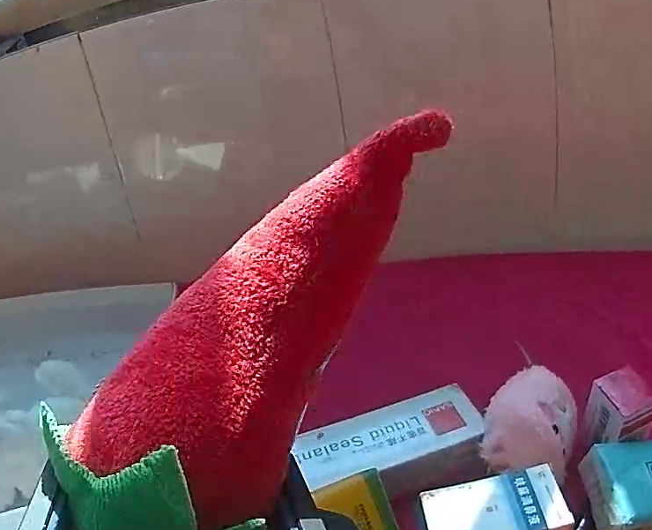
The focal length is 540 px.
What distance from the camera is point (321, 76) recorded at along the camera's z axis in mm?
423

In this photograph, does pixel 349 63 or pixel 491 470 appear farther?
pixel 349 63

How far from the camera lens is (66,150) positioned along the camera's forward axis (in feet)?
1.423

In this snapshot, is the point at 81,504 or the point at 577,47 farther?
the point at 577,47

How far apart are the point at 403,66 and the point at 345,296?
0.357m

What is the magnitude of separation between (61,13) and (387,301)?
14.76 inches

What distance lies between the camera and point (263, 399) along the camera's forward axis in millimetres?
95

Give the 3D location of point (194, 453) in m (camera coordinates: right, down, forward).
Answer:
(-0.021, 0.031, 0.085)

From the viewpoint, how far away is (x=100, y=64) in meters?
0.403

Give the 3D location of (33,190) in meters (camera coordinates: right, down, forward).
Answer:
(-0.264, -0.075, 0.448)

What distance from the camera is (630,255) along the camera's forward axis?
0.471 metres

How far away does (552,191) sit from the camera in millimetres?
475

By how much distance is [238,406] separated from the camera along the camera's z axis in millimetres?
92

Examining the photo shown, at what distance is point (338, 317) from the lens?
11.3cm

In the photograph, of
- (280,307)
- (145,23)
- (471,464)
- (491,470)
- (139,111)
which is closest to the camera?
(280,307)

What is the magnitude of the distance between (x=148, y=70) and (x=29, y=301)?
0.227m

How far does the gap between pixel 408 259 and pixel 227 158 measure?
0.604 feet

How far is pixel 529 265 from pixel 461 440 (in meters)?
0.241

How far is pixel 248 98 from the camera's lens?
0.428 metres

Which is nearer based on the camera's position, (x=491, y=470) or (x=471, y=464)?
(x=491, y=470)

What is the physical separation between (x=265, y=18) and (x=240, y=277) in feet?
1.150

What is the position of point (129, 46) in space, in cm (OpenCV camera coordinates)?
(-14.7, -18.2, 39.8)

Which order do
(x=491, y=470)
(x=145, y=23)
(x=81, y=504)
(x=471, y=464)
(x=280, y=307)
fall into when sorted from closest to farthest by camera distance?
(x=81, y=504) < (x=280, y=307) < (x=491, y=470) < (x=471, y=464) < (x=145, y=23)
